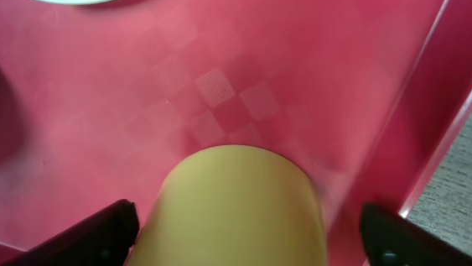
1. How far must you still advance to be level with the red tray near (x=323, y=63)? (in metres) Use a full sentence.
The remaining forward travel before the fingers are even with the red tray near (x=323, y=63) is 0.024 m.
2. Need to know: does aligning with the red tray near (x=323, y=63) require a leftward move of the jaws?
no
